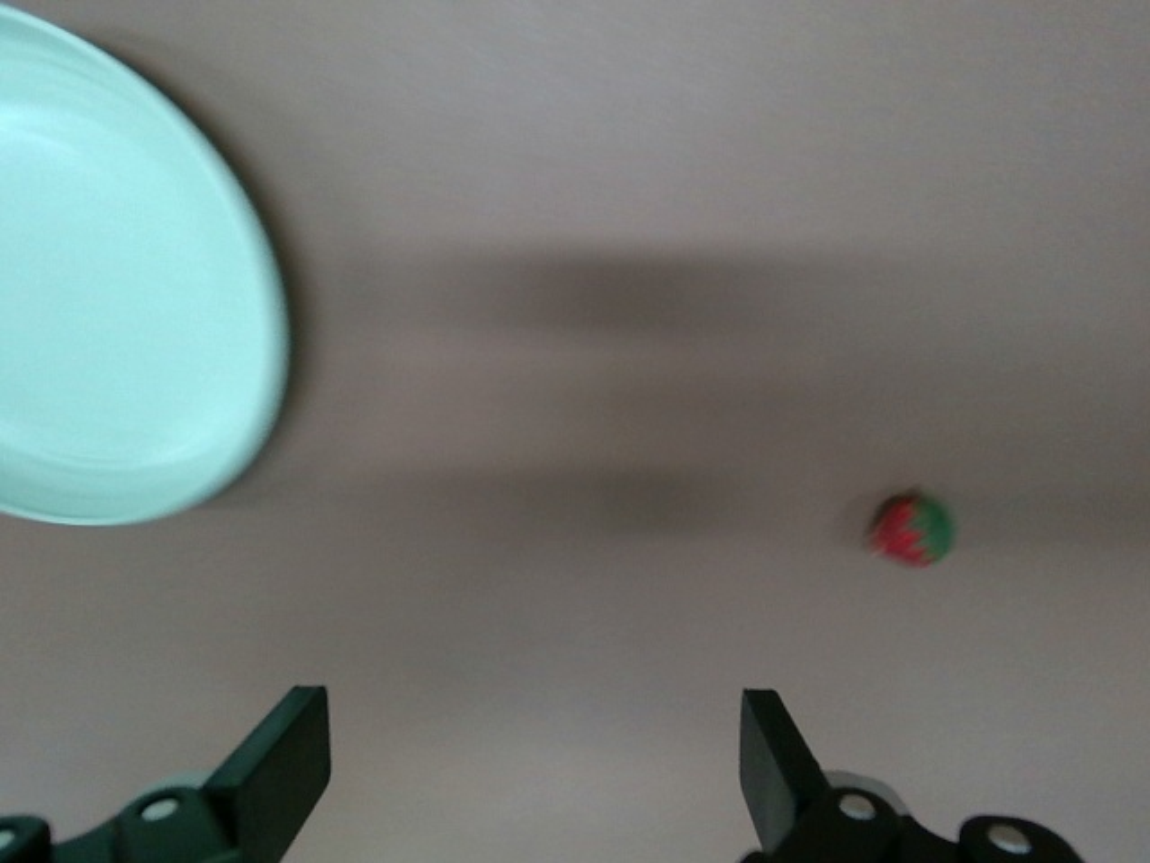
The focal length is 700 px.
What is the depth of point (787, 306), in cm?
28.9
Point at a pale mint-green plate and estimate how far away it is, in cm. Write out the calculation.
Position in the image: (146, 322)
Edges: (143, 81), (143, 518)
Size in the image = 518 - 81 = 437 px
Actual size ≈ 17.6 cm
Distance = focal length · actual size / size in the image = 700 · 17.6 / 437 = 28.2 cm
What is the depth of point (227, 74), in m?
0.258
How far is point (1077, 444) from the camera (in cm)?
31.0
